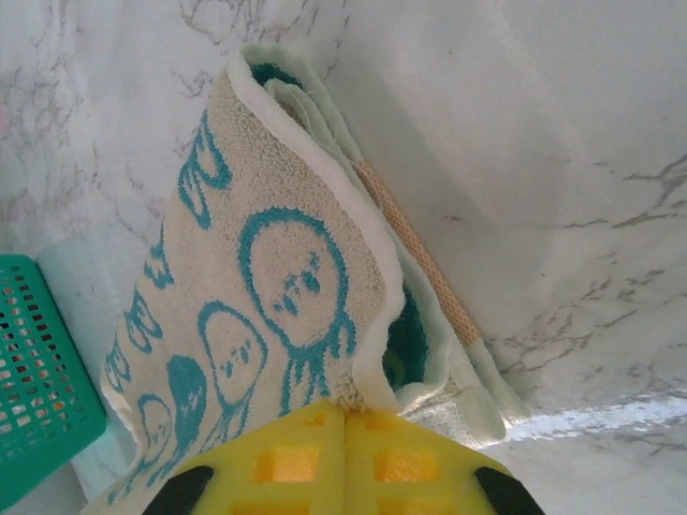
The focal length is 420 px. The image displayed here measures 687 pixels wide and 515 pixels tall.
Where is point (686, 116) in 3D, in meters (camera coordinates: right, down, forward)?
(0.061, -0.026, 0.075)

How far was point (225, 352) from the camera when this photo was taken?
0.566 feet

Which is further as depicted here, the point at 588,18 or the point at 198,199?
the point at 198,199

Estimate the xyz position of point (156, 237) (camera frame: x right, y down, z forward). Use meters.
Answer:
(-0.101, -0.013, 0.228)

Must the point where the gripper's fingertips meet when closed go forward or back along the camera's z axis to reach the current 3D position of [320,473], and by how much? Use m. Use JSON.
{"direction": "back", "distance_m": 0.030}

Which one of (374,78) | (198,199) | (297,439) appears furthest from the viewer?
(198,199)

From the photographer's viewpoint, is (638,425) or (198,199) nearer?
(638,425)

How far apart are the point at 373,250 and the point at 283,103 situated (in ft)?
0.16

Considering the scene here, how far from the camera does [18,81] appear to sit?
30.7 centimetres

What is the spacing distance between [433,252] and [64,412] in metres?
0.40

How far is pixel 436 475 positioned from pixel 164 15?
18.8cm

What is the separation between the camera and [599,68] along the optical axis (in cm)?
8.1

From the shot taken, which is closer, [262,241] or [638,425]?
[638,425]

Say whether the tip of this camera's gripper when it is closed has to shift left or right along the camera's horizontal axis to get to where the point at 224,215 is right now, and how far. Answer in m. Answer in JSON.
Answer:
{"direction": "left", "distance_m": 0.038}

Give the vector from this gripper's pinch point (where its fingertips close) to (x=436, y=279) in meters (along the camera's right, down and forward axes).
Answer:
(0.025, -0.031, 0.024)

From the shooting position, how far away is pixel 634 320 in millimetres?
89

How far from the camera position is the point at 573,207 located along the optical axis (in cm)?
9.1

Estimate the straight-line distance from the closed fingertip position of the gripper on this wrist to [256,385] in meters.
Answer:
0.08

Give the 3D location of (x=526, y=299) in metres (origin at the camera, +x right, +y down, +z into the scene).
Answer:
(0.045, 0.010, 0.103)

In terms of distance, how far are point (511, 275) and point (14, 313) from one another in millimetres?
448

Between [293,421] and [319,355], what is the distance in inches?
1.69

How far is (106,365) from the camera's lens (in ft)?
0.86

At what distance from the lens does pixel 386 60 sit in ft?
0.36

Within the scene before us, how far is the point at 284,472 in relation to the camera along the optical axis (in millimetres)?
72

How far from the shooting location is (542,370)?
10.6 centimetres

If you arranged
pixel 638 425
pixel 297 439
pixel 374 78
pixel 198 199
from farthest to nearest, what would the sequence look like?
pixel 198 199, pixel 374 78, pixel 638 425, pixel 297 439

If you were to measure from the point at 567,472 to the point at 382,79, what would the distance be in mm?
114
